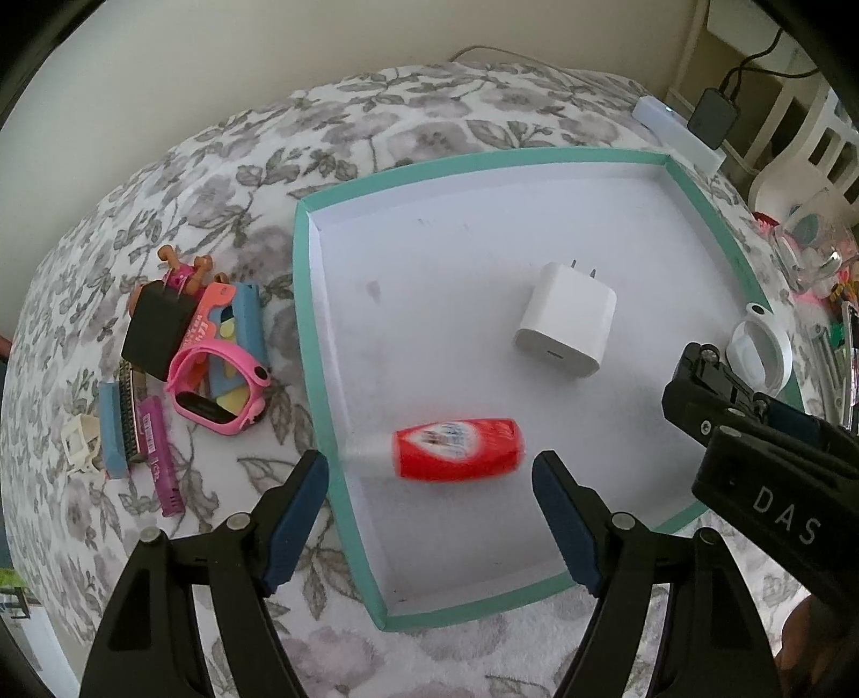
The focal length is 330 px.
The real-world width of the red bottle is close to 0.023 m.
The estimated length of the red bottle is 0.076 m.
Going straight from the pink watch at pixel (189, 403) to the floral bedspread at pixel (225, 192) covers 0.200 m.
